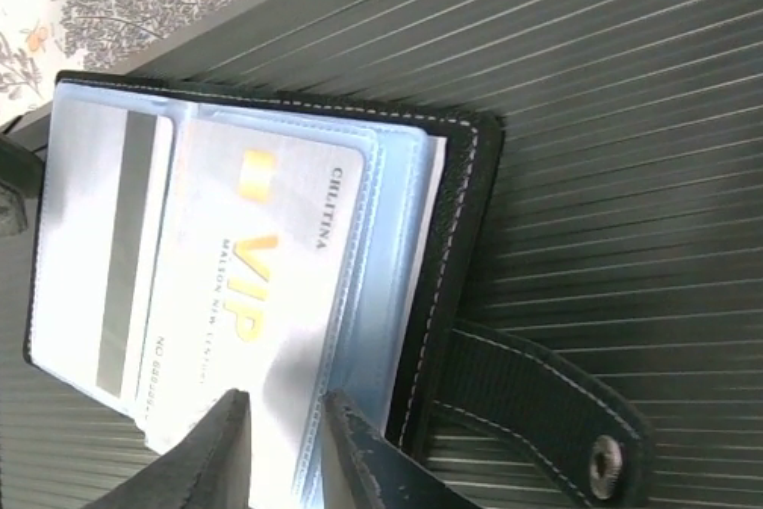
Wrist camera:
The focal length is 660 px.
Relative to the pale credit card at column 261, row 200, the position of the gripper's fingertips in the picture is lower.
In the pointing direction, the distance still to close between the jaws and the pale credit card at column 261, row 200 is 1.6in.
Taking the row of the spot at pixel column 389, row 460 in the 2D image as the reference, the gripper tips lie above it.
